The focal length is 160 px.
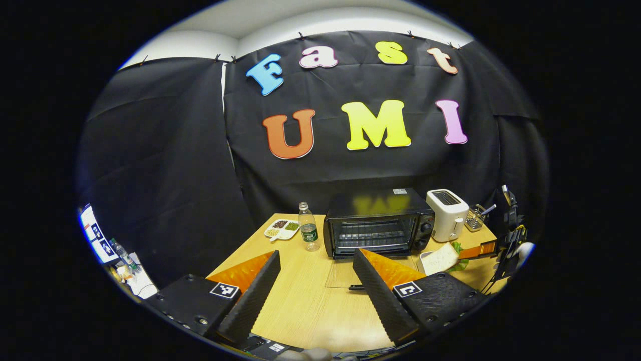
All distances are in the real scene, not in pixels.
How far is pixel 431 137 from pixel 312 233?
0.791 metres

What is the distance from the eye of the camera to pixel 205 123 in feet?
2.193

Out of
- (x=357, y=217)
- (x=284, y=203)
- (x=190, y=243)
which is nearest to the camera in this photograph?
(x=357, y=217)

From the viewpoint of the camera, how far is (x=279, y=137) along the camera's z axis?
822mm

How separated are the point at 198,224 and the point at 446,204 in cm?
111.5

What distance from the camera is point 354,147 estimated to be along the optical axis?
0.774 metres

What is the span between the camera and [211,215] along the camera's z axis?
28.63 inches

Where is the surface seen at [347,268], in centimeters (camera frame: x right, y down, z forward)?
(9.1, 29.7, 42.8)

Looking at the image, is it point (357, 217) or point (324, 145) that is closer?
point (357, 217)

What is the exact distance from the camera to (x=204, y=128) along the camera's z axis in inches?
26.21

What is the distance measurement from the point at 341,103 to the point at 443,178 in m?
0.725

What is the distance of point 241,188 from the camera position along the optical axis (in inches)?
36.09

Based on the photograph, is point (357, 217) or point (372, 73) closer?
point (357, 217)

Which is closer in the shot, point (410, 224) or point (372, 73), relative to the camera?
point (410, 224)

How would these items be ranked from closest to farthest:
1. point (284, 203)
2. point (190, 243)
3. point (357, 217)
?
point (357, 217), point (190, 243), point (284, 203)

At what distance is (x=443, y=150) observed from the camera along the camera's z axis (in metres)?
0.652

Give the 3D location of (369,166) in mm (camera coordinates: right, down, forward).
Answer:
(261, -103, 779)

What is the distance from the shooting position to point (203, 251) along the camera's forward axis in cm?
64.7

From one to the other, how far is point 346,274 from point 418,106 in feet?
3.047

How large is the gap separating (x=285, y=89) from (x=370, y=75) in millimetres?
479

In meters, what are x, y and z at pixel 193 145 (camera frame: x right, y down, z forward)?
(-0.654, -0.231, 0.620)

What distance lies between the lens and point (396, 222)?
545mm

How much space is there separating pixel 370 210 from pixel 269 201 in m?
0.715
